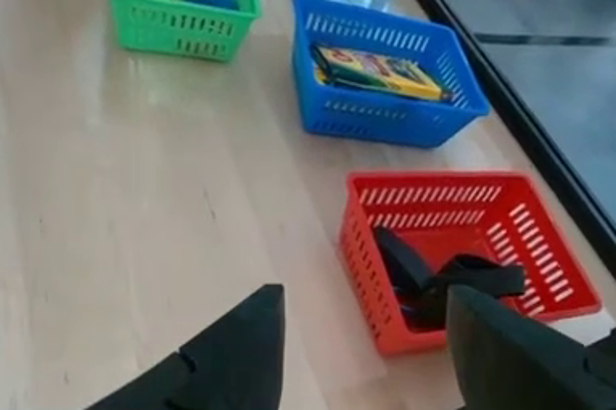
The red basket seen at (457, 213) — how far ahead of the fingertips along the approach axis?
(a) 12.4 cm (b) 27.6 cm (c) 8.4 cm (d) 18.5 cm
b

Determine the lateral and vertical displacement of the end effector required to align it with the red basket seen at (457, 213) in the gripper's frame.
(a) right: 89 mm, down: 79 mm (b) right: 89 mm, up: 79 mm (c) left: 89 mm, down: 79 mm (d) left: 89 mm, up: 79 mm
a

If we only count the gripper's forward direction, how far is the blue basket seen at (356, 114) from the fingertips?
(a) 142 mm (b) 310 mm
b

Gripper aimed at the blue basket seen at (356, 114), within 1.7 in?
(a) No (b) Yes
b

